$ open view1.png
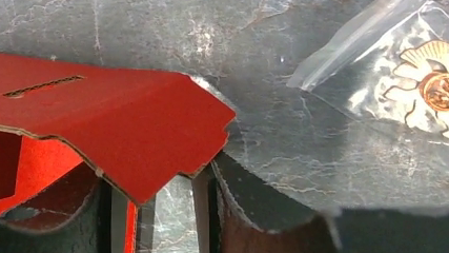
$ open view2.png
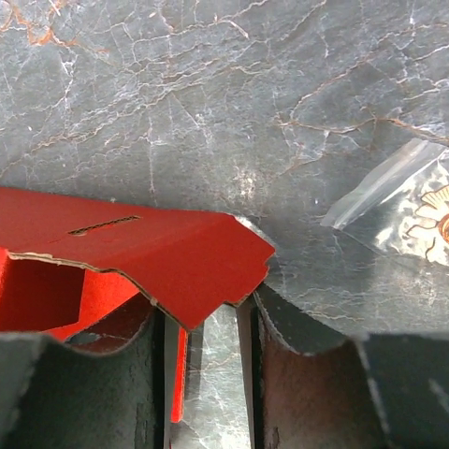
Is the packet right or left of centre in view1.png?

right

